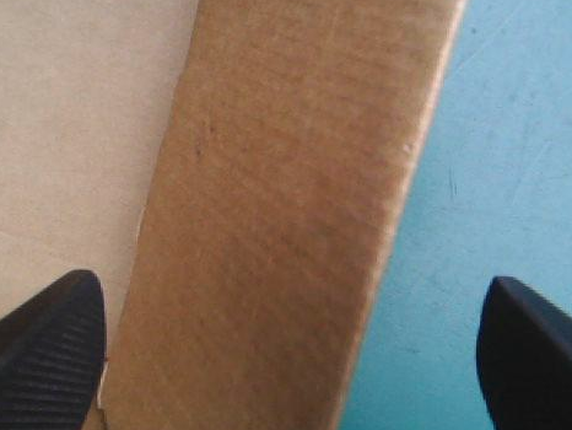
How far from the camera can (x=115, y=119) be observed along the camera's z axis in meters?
0.219

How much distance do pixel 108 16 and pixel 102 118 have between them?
1.43 inches

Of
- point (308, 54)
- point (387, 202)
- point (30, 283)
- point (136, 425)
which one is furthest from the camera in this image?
point (30, 283)

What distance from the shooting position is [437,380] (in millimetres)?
235

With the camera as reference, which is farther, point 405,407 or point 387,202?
point 405,407

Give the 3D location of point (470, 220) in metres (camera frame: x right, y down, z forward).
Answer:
(0.067, 0.002, 0.222)

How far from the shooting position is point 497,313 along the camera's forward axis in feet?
0.374

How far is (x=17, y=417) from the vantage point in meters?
0.091

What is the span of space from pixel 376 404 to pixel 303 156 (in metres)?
0.137

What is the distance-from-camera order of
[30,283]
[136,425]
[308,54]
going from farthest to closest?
1. [30,283]
2. [136,425]
3. [308,54]

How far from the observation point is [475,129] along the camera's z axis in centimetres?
21.5

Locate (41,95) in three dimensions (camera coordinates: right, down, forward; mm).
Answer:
(-89, -43, 218)

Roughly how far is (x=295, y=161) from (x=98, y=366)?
0.192 feet

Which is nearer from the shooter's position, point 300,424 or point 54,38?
point 300,424

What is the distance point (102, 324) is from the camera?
124 mm

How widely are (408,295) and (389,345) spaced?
0.067ft

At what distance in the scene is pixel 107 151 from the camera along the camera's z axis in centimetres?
22.1

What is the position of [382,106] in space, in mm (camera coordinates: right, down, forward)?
(18, -21, 114)

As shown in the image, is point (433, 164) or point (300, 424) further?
point (433, 164)

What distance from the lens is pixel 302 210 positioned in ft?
0.432

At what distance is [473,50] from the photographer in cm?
21.0

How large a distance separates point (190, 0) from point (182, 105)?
3.8cm

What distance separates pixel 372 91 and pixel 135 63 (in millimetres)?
124
